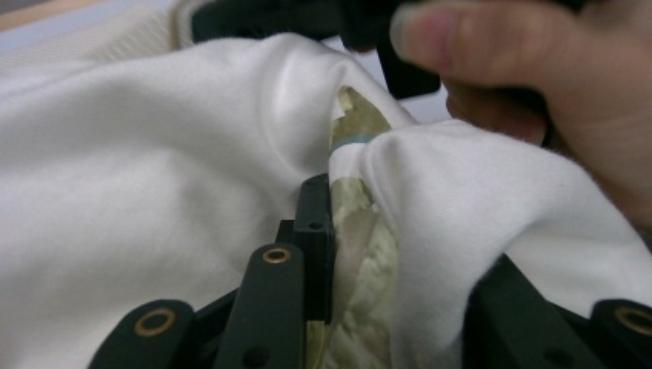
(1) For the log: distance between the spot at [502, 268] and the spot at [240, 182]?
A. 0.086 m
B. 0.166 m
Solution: A
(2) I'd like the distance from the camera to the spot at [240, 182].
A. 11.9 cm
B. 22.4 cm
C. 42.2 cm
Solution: A
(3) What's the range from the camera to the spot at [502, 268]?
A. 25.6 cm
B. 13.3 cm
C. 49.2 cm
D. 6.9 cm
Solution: D
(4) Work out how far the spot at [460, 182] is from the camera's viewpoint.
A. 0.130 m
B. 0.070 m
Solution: B
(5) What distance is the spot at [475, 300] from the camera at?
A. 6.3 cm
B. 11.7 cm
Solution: A
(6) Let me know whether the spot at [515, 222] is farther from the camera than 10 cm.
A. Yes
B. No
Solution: B
